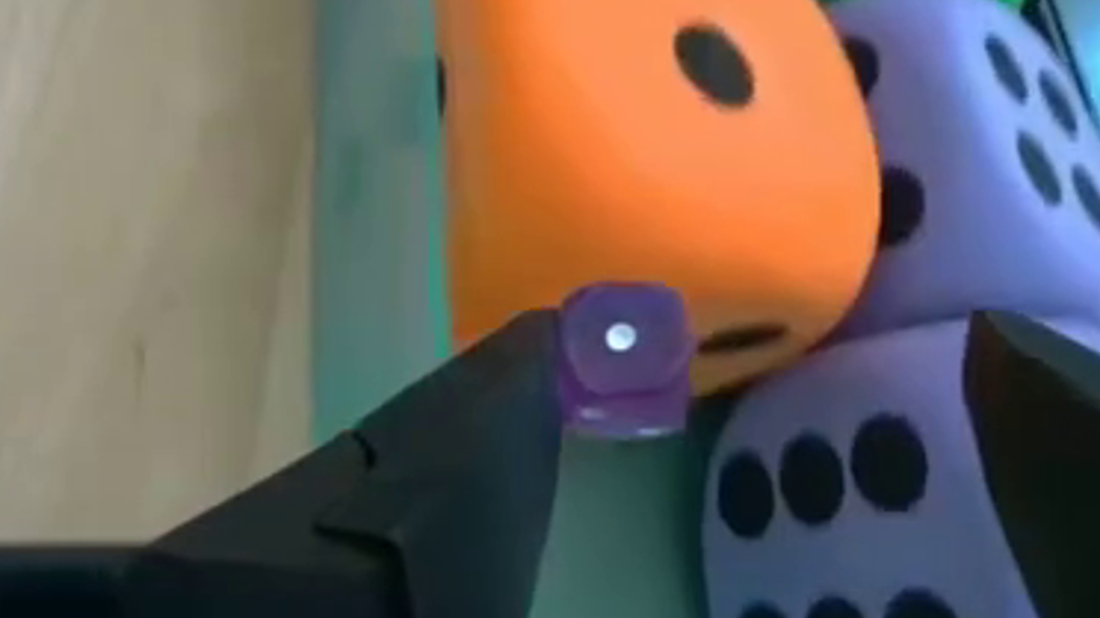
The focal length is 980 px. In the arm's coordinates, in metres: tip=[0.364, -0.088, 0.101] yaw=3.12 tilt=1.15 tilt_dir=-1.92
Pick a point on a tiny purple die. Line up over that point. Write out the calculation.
Tiny purple die: pixel (619, 362)
Where the gripper would land: (407, 579)
Error right in the picture ≈ -0.016 m (as if seen from straight overhead; perspective puts the point's pixel right of the landing spot)
Error up in the picture ≈ -0.004 m
Picture right, in the arm's axes = (cos(yaw), sin(yaw)) = (cos(3.12), sin(3.12)) = (-1.000, 0.022)
Picture up, in the arm's axes = (-sin(yaw), cos(yaw)) = (-0.022, -1.000)
Move = error right * picture right + error up * picture up = -0.016 * (-1.000, 0.022) + (-0.004) * (-0.022, -1.000) = (0.016, 0.004) m
Target = tip + move = (0.364, -0.088) + (0.016, 0.004) = (0.380, -0.084) m
Length of the move = sqrt(0.016^2 + 0.004^2) = 0.016 m
Lined up already (within 0.02 m)? 0.016 < 0.02, so yes
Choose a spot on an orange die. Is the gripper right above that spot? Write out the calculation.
Orange die: pixel (652, 93)
Where the gripper would land: (407, 579)
Error right in the picture ≈ -0.004 m
Error up in the picture ≈ 0.053 m
Picture right, in the arm's axes = (cos(yaw), sin(yaw)) = (cos(3.12), sin(3.12)) = (-1.000, 0.022)
Picture up, in the arm's axes = (-sin(yaw), cos(yaw)) = (-0.022, -1.000)
Move = error right * picture right + error up * picture up = -0.004 * (-1.000, 0.022) + 0.053 * (-0.022, -1.000) = (0.003, -0.053) m
Target = tip + move = (0.364, -0.088) + (0.003, -0.053) = (0.367, -0.141) m
Length of the move = sqrt(0.003^2 + (-0.053)^2) = 0.053 m
Lined up (within 0.02 m)? 0.053 >= 0.02, so no
